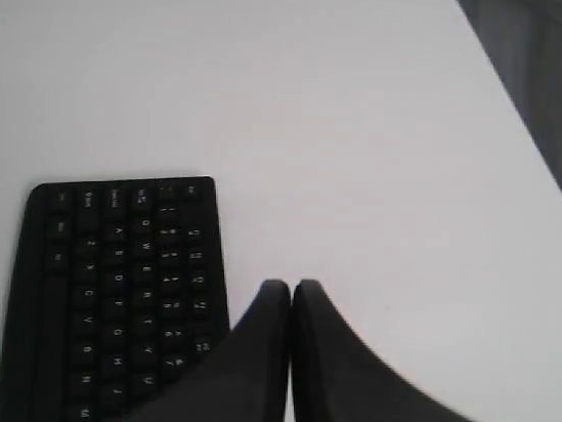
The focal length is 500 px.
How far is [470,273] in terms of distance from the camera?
0.444 m

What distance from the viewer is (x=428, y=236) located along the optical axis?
45.4 centimetres

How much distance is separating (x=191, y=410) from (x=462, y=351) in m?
0.388

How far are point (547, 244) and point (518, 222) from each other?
0.104 ft

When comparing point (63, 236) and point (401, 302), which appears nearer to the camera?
point (63, 236)

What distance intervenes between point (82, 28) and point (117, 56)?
4.9 cm

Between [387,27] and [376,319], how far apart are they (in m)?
0.349

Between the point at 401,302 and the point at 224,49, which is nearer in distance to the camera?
the point at 401,302

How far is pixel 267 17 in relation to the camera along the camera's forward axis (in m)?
0.551

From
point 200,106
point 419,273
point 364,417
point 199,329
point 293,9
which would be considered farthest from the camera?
point 293,9

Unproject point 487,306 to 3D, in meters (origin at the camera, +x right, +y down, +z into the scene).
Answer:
(0.175, 0.081, 0.431)

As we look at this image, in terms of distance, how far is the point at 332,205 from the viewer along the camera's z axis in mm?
449

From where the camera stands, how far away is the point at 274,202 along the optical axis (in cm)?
43.9

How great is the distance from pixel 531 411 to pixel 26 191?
1.408 ft

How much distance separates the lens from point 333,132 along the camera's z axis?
490 mm

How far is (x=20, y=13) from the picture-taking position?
0.491m

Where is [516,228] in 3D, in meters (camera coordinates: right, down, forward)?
(0.222, 0.017, 0.478)

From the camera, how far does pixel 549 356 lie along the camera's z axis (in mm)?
420

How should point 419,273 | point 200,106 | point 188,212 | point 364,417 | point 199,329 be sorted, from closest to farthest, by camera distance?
1. point 364,417
2. point 199,329
3. point 188,212
4. point 419,273
5. point 200,106

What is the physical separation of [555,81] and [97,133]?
97.4cm

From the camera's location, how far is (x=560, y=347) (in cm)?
42.6

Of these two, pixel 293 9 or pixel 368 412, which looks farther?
pixel 293 9

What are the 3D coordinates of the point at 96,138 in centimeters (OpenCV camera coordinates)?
(-15.9, -6.2, 43.7)
